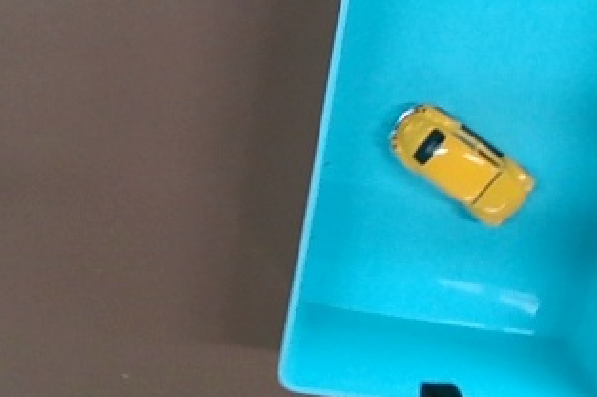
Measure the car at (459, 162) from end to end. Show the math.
Physical size ≈ 10.3 cm
Edges: (400, 120), (520, 207)
Apparent size = √((520 − 400)² + (207 − 120)²) = 148 px
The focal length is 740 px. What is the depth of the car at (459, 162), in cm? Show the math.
Depth = focal length × physical size / apparent size = 740 × 10.3 / 148 = 51.5 cm
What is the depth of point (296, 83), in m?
0.522
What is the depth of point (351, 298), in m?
0.566
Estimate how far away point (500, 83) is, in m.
0.513
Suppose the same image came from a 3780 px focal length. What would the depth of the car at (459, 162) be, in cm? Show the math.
Depth = focal length × physical size / apparent size = 3780 × 10.3 / 148 = 263.1 cm
